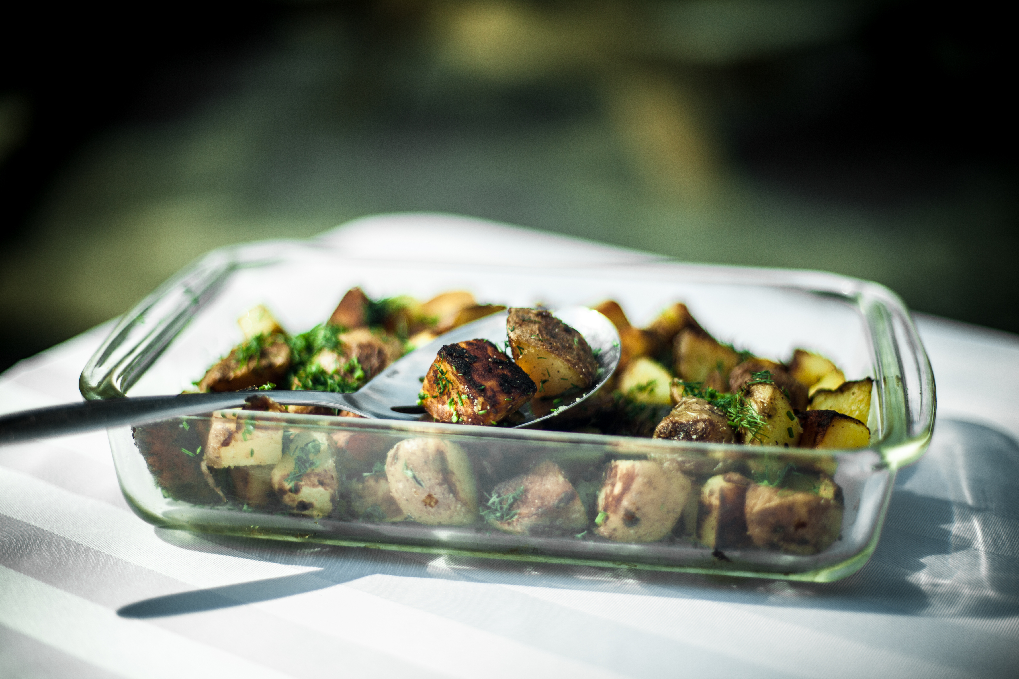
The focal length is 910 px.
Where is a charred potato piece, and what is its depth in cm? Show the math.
Location: (474, 384)
Endpoints: (421, 387), (533, 383)
Apparent size = √((533 - 421)² + (387 - 383)²) = 112 px
Physical size ≈ 3.3 cm
Depth = focal length · physical size / apparent size = 910 · 3.3 / 112 = 26.8 cm
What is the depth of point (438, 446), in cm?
23.9
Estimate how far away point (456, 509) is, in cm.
24.6
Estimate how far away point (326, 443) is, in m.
0.244
